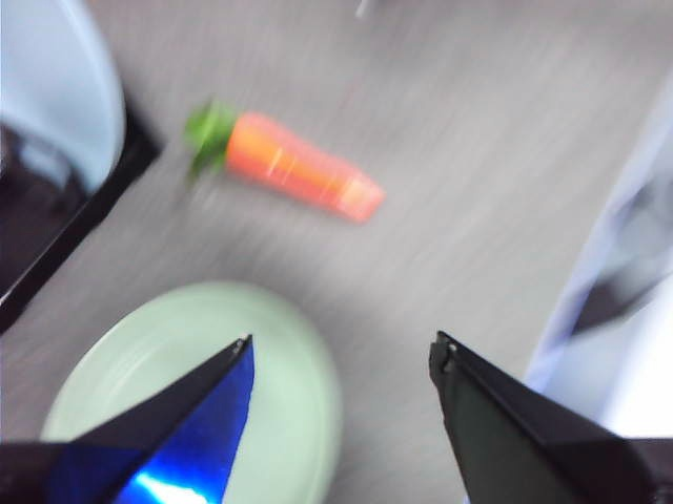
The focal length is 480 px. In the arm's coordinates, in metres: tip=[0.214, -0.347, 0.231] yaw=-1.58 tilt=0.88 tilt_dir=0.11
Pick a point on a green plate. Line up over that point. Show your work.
Green plate: pixel (288, 450)
Spot straight below the gripper: (393, 452)
Offset right in the image ≈ -0.071 m
Offset up in the image ≈ 0.002 m
Image right, in the arm's axes = (cos(yaw), sin(yaw)) = (cos(-1.58), sin(-1.58)) = (-0.009, -1.000)
Image up, in the arm's axes = (-sin(yaw), cos(yaw)) = (1.000, -0.009)
Move = offset right × image right + offset up × image up = -0.071 × (-0.009, -1.000) + 0.002 × (1.000, -0.009) = (0.003, 0.071) m
Goal = tip + move = (0.214, -0.347) + (0.003, 0.071) = (0.217, -0.276) m
Distance to move = √(0.003² + 0.071²) = 0.071 m
Lined up already (within 0.02 m)? 0.071 ≥ 0.02, so no
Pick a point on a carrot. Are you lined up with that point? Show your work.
Carrot: pixel (258, 149)
Spot straight below the gripper: (393, 452)
Offset right in the image ≈ -0.102 m
Offset up in the image ≈ 0.246 m
Image right, in the arm's axes = (cos(yaw), sin(yaw)) = (cos(-1.58), sin(-1.58)) = (-0.009, -1.000)
Image up, in the arm's axes = (-sin(yaw), cos(yaw)) = (1.000, -0.009)
Move = offset right × image right + offset up × image up = -0.102 × (-0.009, -1.000) + 0.246 × (1.000, -0.009) = (0.247, 0.100) m
Goal = tip + move = (0.214, -0.347) + (0.247, 0.100) = (0.461, -0.247) m
Distance to move = √(0.247² + 0.100²) = 0.266 m
Lined up (within 0.02 m)? 0.266 ≥ 0.02, so no
